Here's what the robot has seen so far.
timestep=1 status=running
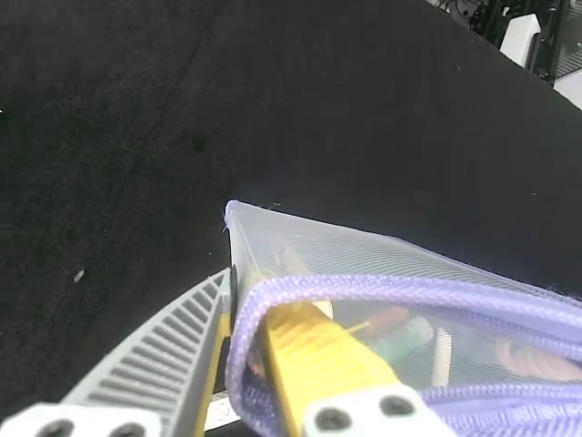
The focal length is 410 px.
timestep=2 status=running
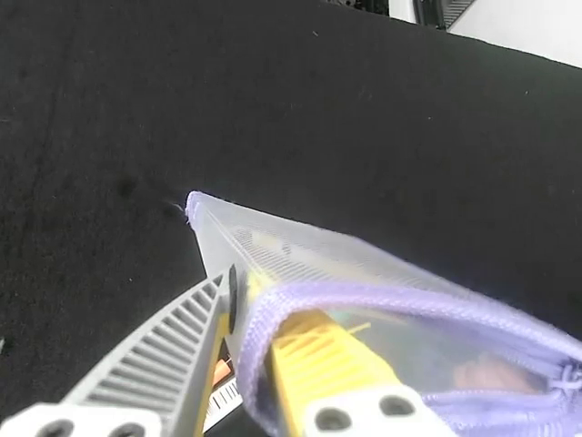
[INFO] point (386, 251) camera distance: 34 centimetres.
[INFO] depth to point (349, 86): 38 centimetres.
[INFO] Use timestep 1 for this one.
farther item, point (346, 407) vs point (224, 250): Point (224, 250).
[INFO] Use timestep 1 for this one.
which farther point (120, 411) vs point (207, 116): Point (207, 116).
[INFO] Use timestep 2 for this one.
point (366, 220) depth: 35 centimetres.
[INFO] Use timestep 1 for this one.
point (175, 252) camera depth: 28 centimetres.
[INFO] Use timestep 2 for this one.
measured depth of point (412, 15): 120 centimetres.
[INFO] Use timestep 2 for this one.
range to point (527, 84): 44 centimetres.
